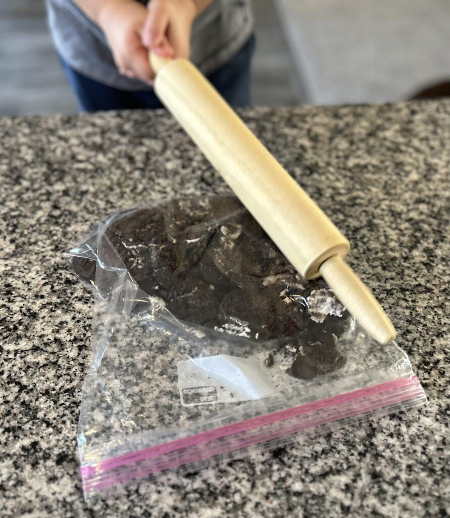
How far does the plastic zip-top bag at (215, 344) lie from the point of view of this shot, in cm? The z-distance from the camera to the plastic zip-top bag at (215, 344) is 60.7 cm.
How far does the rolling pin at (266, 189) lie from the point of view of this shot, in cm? The z-distance from the camera to the rolling pin at (266, 189) is 66.0 cm.
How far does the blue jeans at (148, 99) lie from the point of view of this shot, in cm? The z-distance from the camera to the blue jeans at (148, 99) is 96.9 cm.
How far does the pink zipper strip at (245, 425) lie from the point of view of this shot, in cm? The z-distance from the camera to the pink zipper strip at (245, 425) is 57.2 cm.
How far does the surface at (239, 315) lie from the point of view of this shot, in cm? The z-distance from the camera to the surface at (239, 315) is 61.4 cm.
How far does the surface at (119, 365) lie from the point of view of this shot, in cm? The z-distance from the camera to the surface at (119, 365) is 60.0 cm.
